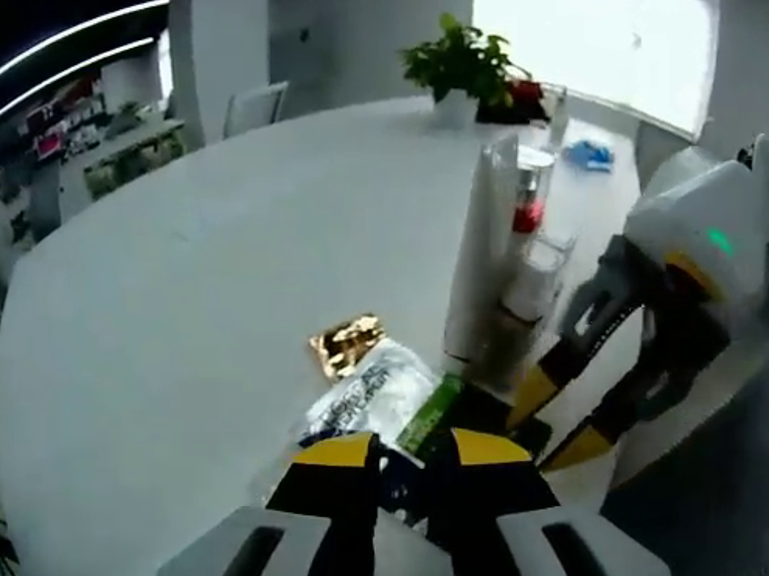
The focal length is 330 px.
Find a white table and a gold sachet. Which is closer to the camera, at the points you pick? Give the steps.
White table: at (182, 267), depth ≈ 36.2 cm
Gold sachet: at (345, 345), depth ≈ 27.7 cm
Comparison: 27.7 < 36.2
Answer: gold sachet
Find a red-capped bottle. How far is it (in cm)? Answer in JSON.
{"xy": [532, 205], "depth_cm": 20.1}
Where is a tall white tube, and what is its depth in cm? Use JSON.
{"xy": [477, 267], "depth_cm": 17.5}
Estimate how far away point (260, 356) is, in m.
0.266
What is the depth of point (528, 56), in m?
1.676
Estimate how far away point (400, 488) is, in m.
0.185
